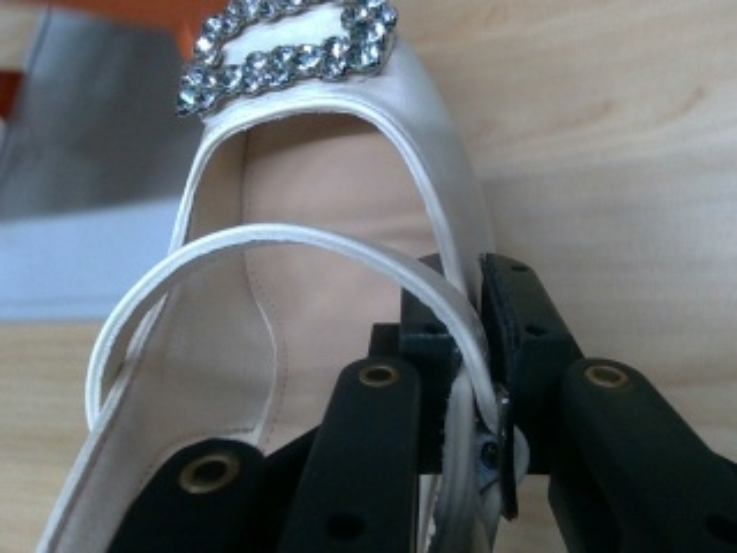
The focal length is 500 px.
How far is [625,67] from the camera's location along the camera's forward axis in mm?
196

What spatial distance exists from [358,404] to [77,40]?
1.305ft

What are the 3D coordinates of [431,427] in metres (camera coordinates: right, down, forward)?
(0.011, 0.025, 0.083)

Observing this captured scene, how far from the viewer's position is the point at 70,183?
31.7 centimetres

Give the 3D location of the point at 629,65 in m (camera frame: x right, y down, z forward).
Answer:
(0.107, -0.086, 0.195)

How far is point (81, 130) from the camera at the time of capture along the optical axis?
327mm

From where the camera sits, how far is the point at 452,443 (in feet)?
0.259

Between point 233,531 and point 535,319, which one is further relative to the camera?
point 535,319

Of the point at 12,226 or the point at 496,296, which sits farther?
the point at 12,226

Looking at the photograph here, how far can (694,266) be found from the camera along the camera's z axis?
164 mm

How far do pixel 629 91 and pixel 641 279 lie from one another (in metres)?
0.080

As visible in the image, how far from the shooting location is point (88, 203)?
0.304 m

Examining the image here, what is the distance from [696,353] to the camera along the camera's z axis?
15.6 cm

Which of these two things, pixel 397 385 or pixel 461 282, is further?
pixel 461 282

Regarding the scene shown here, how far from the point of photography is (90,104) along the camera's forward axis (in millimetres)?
332

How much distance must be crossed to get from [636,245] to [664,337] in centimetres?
3.5

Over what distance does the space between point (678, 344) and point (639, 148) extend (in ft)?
0.251

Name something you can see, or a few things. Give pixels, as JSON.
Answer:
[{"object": "cream satin sandal", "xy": [275, 381]}]
